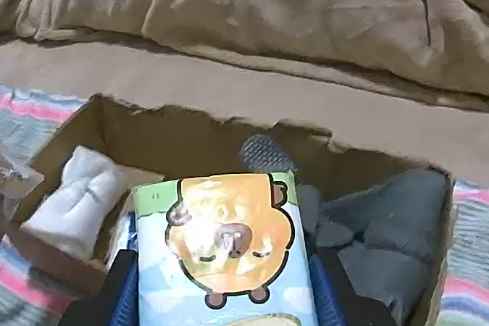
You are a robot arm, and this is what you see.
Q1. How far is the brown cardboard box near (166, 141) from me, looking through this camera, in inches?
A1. 12.4 inches.

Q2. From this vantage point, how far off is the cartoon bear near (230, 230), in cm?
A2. 11.3 centimetres.

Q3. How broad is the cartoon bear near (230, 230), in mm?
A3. 32 millimetres.

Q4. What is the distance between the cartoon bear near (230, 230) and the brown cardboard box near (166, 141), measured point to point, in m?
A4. 0.209 metres.

